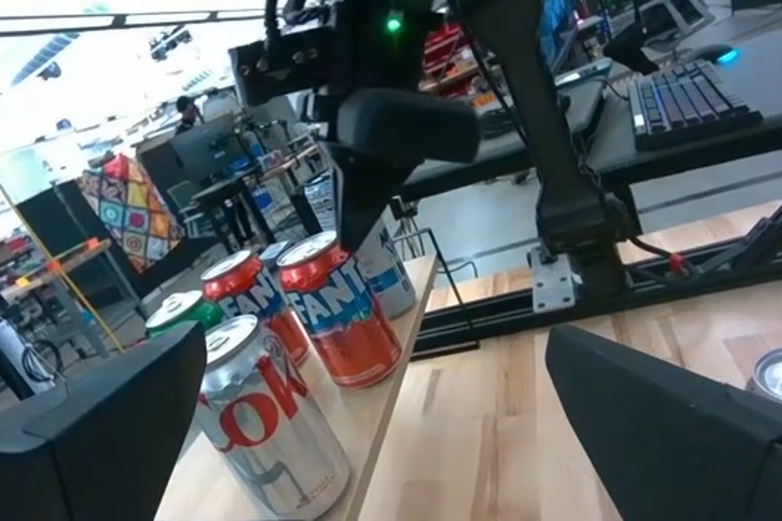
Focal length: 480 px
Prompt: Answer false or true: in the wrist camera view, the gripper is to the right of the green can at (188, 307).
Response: true

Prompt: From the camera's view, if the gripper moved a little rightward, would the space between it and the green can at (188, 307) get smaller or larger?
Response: larger

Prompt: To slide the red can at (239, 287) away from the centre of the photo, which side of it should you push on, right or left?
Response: right

